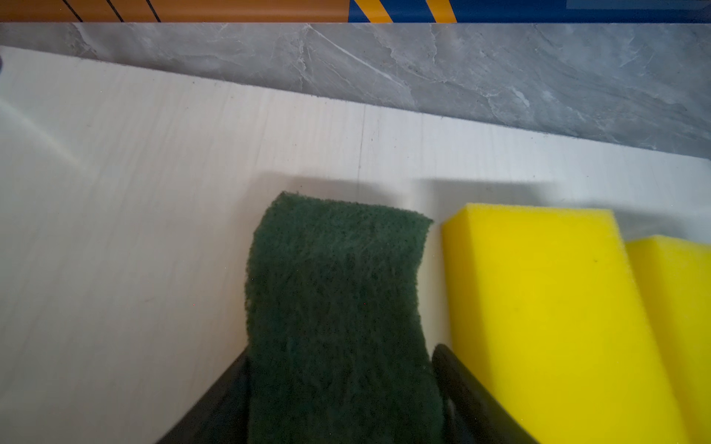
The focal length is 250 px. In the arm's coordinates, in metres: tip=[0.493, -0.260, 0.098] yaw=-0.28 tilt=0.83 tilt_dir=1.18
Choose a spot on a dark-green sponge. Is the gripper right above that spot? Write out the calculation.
Dark-green sponge: pixel (344, 384)
Going straight down, the gripper lands at: (344, 361)
Error right in the picture ~ -0.002 m
Error up in the picture ~ -0.006 m
Picture right, in the arm's axes = (cos(yaw), sin(yaw)) = (cos(-0.28), sin(-0.28)) = (0.961, -0.276)
Picture up, in the arm's axes = (-sin(yaw), cos(yaw)) = (0.276, 0.961)
Move = error right * picture right + error up * picture up = -0.002 * (0.961, -0.276) + (-0.006) * (0.276, 0.961) = (-0.004, -0.005) m
New position = tip + move = (0.493, -0.260) + (-0.004, -0.005) = (0.489, -0.265) m
Length of the move = sqrt((-0.004)**2 + (-0.005)**2) = 0.006 m
Lined up (within 0.02 m)? 0.006 < 0.02, so yes
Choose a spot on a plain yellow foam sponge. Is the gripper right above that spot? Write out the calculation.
Plain yellow foam sponge: pixel (554, 338)
Going straight down, the gripper lands at: (344, 361)
Error right in the picture ~ 0.077 m
Error up in the picture ~ 0.007 m
Picture right, in the arm's axes = (cos(yaw), sin(yaw)) = (cos(-0.28), sin(-0.28)) = (0.961, -0.276)
Picture up, in the arm's axes = (-sin(yaw), cos(yaw)) = (0.276, 0.961)
Move = error right * picture right + error up * picture up = 0.077 * (0.961, -0.276) + 0.007 * (0.276, 0.961) = (0.076, -0.015) m
New position = tip + move = (0.493, -0.260) + (0.076, -0.015) = (0.569, -0.275) m
Length of the move = sqrt(0.076**2 + (-0.015)**2) = 0.077 m
Lined up (within 0.02 m)? 0.077 >= 0.02, so no
